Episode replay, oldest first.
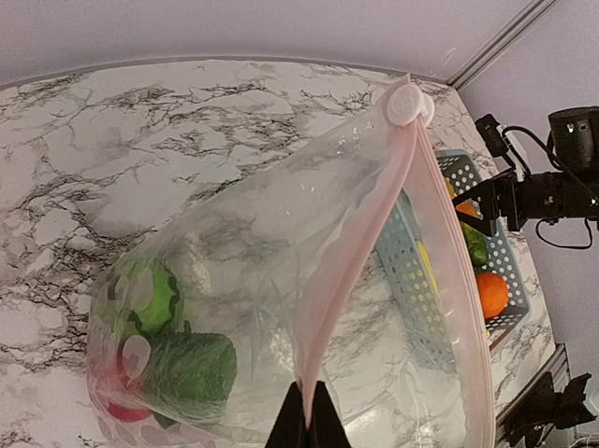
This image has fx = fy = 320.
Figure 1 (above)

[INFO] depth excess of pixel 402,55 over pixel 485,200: 10.4 inches.
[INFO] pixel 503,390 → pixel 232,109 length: 25.6 inches.
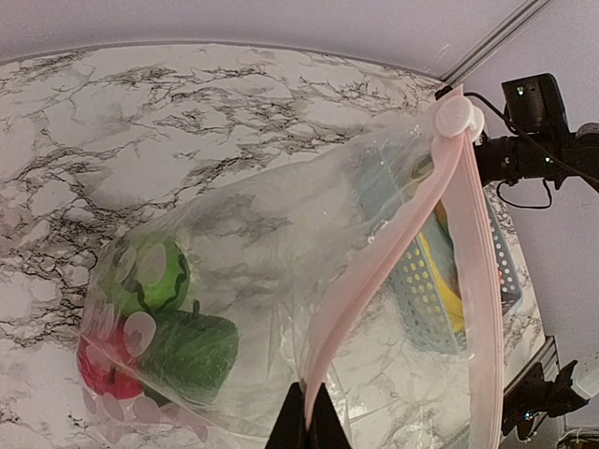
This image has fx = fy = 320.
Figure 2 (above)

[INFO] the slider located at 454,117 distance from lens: 3.7 inches.
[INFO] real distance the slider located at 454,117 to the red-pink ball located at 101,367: 12.5 inches.
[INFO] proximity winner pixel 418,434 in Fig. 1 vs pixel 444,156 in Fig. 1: Pixel 418,434 in Fig. 1.
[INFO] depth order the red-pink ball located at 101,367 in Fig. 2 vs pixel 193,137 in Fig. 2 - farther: Pixel 193,137 in Fig. 2.
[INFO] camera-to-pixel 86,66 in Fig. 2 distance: 13.2 inches.
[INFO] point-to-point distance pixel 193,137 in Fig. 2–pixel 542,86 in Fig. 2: 16.9 inches.
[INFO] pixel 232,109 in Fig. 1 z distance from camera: 16.6 inches.
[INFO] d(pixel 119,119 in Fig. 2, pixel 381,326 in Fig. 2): 16.9 inches.
